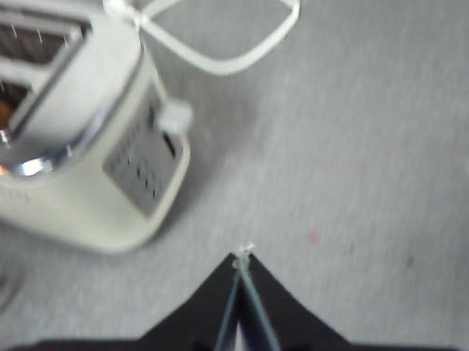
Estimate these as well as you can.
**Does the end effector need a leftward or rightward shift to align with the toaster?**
Left

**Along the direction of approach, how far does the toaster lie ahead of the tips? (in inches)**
5.4 inches

